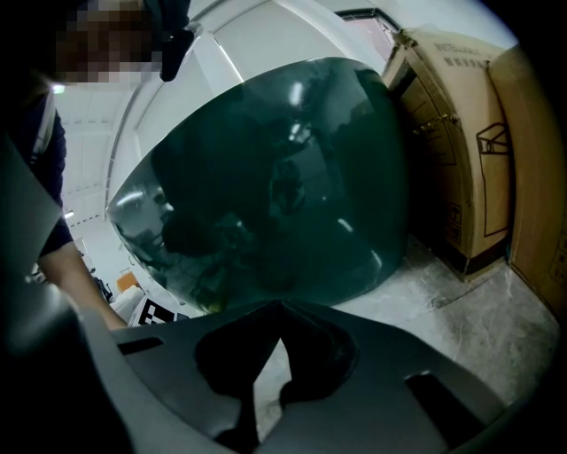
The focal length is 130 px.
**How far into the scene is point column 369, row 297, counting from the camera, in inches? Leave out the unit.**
12

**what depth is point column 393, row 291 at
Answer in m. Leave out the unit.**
0.27

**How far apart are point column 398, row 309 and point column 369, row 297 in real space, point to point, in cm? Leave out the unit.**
8

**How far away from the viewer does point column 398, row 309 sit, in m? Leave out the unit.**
0.22

